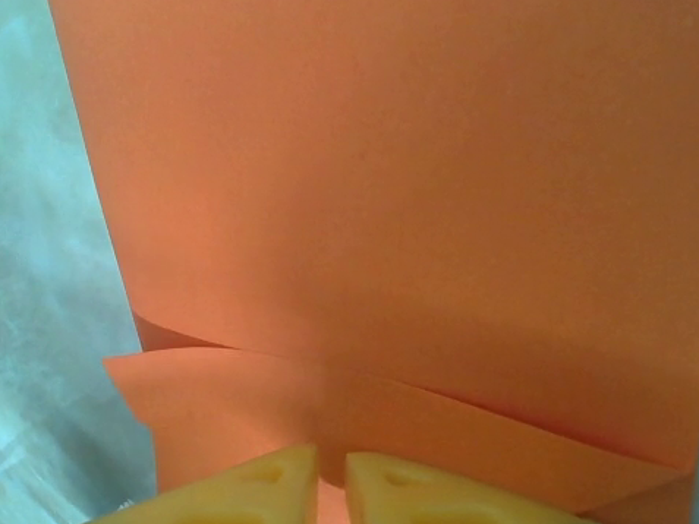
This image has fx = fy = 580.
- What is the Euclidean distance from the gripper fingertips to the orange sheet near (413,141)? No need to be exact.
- Around 6 cm
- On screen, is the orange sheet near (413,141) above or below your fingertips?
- Above
